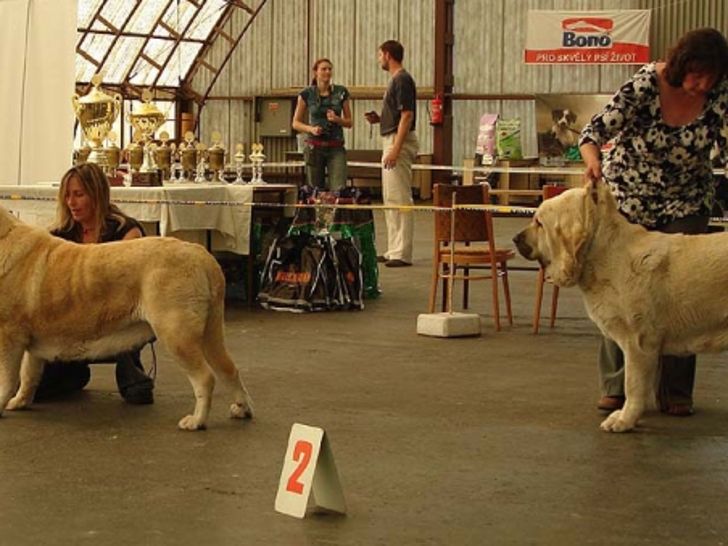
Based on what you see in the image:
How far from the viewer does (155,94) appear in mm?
27545

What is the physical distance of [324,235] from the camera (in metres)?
9.21

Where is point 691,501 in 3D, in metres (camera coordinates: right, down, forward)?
(1.02, 0.71, 4.34)

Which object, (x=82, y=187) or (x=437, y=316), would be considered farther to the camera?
(x=437, y=316)

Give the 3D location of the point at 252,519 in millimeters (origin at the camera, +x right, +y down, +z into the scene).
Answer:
(-327, 720, 4105)

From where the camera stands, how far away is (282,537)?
393 centimetres

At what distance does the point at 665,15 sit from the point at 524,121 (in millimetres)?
2834

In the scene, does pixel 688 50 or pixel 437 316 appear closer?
pixel 688 50

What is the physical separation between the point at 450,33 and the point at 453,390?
58.7 ft

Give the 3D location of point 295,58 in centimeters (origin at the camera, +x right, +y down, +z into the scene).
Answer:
(-130, -406, 2670)

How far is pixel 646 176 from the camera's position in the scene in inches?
223

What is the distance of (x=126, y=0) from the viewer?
993 inches

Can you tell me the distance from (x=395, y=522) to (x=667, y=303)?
64.5 inches

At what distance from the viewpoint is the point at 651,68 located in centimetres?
560

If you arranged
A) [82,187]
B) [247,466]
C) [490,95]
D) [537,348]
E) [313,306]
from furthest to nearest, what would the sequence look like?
1. [490,95]
2. [313,306]
3. [537,348]
4. [82,187]
5. [247,466]

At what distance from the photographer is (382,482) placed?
180 inches

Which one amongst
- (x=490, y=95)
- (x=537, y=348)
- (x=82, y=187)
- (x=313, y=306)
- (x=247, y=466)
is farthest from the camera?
(x=490, y=95)

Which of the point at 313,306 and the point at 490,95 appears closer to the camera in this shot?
the point at 313,306

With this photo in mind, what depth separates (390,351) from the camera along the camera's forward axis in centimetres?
744

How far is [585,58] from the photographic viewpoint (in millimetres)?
22323

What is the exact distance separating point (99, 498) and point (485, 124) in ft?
61.6

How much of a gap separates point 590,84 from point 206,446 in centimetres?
1847

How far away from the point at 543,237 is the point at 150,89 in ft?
73.7
